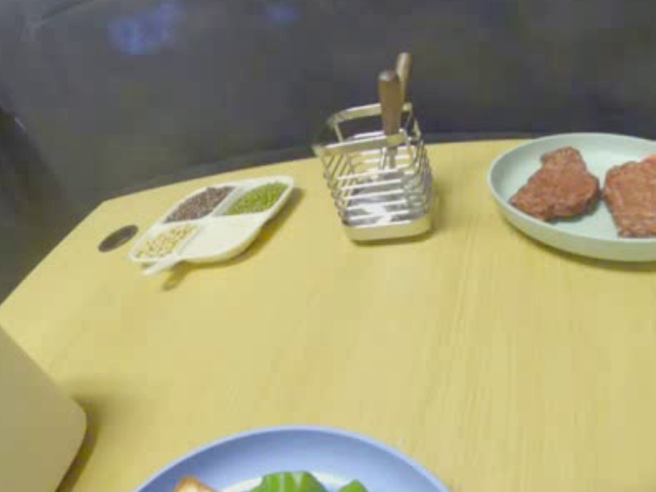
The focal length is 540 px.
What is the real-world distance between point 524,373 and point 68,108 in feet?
2.655

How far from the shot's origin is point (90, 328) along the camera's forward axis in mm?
475

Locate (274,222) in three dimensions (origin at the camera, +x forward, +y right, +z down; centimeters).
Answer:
(54.5, -5.3, -2.8)

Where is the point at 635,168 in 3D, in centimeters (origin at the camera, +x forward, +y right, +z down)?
(42.6, 26.4, -9.9)

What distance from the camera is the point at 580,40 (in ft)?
1.874

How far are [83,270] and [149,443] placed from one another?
1.124 ft

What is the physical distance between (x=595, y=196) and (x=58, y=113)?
30.86 inches

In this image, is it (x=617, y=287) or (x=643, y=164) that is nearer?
(x=617, y=287)

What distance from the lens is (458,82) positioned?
2.167ft

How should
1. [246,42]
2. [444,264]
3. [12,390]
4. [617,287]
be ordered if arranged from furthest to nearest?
[246,42] > [444,264] > [617,287] > [12,390]

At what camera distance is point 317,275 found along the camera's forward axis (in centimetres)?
44.3

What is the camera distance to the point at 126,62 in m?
0.740

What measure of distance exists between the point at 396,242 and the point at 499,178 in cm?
11.5

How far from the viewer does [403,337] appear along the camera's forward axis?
1.163ft

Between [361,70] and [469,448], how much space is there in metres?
0.579

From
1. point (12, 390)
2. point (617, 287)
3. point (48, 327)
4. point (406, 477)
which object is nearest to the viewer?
point (406, 477)

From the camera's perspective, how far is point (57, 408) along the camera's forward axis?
1.036 ft

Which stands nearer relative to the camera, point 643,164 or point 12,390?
point 12,390

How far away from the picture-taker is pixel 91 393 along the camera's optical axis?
0.389 m

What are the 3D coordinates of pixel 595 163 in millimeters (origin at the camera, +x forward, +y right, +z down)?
(478, 250, -108)

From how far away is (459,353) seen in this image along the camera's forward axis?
0.328 metres

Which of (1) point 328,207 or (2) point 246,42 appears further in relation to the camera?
(2) point 246,42

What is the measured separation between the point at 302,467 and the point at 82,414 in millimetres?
180
